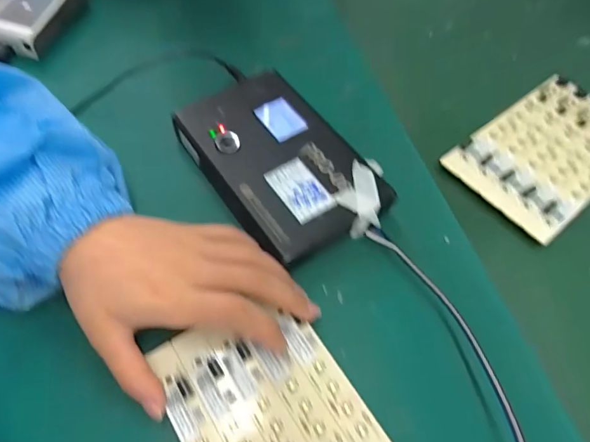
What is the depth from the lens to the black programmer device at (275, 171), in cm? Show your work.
Opposite edges: (225, 87), (337, 240)
Real size parallel to the image plane ≈ 14.5 cm
Size in pixels = √((337 - 225)² + (240 - 87)²) = 190 px
Focal length ≈ 400 px
Depth = focal length × real size / size in pixels = 400 × 14.5 / 190 = 30.5 cm
